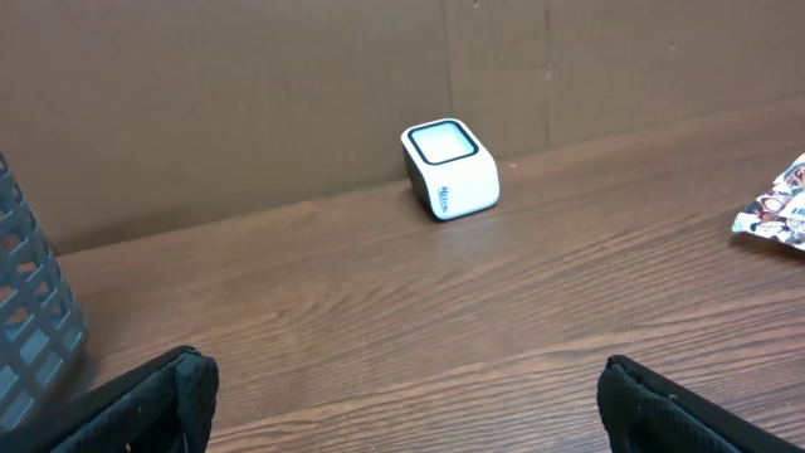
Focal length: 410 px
[request] What forward distance along the gripper's axis separates the fingertips from the packet near (770,219)?
[reply] 24.7 centimeters
[request] Does the packet near (770,219) lie left or right of the jaws?
[reply] right
